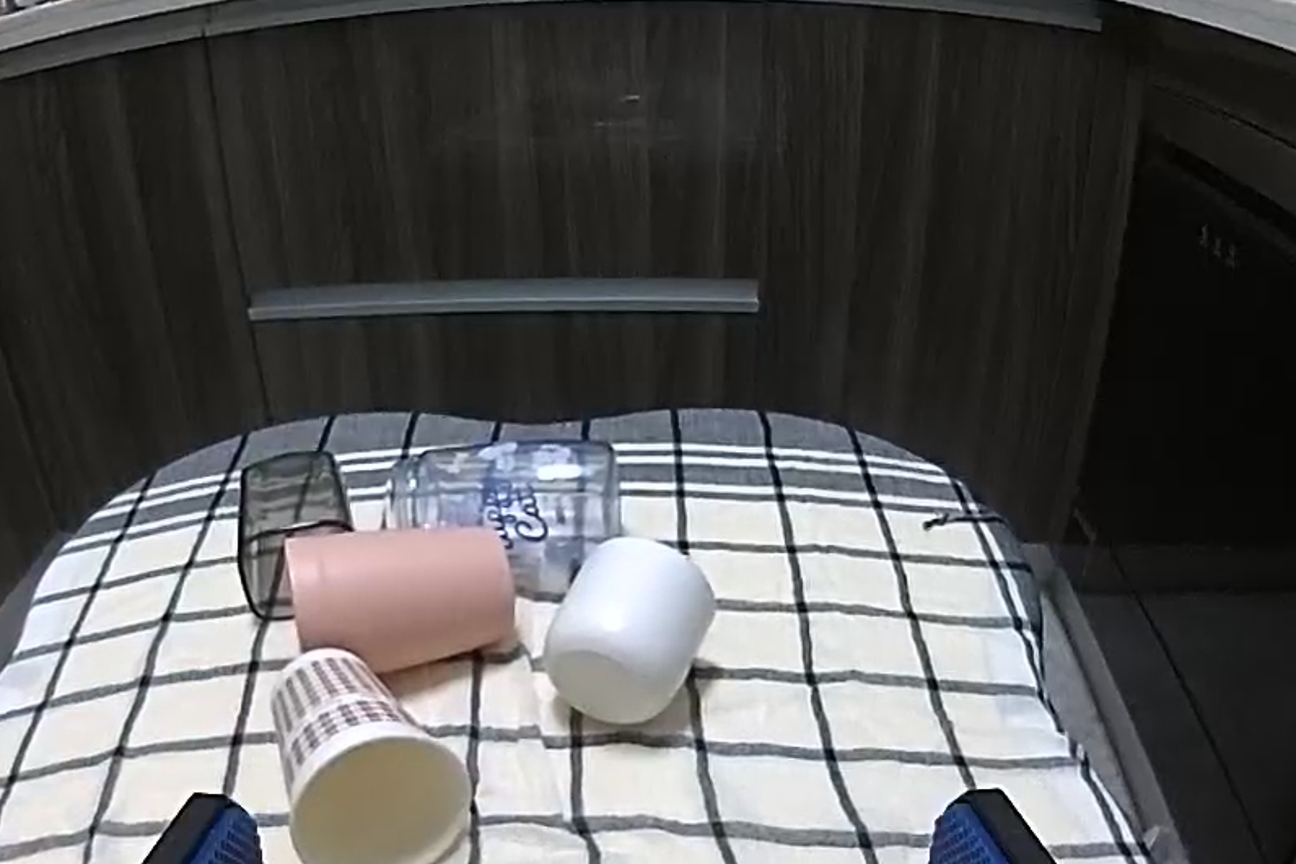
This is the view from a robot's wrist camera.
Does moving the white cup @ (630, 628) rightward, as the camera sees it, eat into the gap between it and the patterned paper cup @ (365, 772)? No.
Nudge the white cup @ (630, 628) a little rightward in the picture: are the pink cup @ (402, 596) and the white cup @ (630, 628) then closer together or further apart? Further apart.
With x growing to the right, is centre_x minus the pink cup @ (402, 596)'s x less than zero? No.
